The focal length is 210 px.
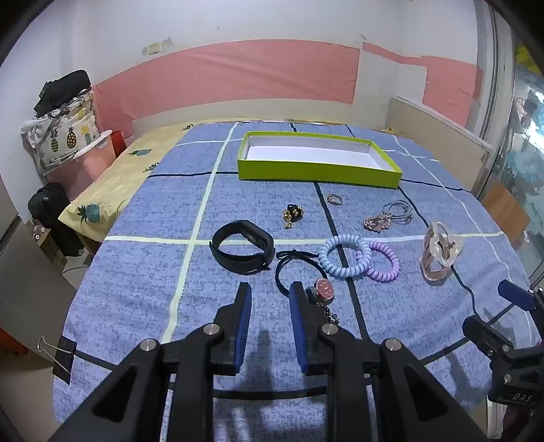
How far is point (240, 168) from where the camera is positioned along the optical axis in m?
0.31

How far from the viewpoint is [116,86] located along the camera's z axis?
1096mm

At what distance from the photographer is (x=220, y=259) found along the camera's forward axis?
0.650ft

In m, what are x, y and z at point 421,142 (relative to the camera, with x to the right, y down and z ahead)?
(0.917, -0.495, 0.996)

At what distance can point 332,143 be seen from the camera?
1.408 ft

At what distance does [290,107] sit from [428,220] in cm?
139.0

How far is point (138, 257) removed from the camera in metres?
0.20

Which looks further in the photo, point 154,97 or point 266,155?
point 154,97

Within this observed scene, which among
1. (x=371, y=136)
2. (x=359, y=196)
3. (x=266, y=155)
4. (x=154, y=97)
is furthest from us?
(x=154, y=97)

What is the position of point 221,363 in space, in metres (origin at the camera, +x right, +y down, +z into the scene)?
(-0.018, 0.050, 0.061)

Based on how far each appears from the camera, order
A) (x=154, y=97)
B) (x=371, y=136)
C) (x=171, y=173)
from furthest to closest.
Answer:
(x=154, y=97) > (x=371, y=136) > (x=171, y=173)

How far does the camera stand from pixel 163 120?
137.9 cm

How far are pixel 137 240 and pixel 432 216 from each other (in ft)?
1.43

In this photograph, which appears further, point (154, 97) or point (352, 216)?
point (154, 97)

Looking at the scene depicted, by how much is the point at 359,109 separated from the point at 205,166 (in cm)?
145.8

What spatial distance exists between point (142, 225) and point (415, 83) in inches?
65.08

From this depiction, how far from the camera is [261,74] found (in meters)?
1.21

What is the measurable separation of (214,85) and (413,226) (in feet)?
4.99

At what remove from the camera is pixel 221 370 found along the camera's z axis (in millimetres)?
61

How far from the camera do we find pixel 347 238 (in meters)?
0.22

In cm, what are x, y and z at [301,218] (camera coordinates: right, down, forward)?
(3.6, -0.3, 25.9)

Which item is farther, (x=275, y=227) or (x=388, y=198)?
(x=388, y=198)

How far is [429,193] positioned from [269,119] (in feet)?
4.44
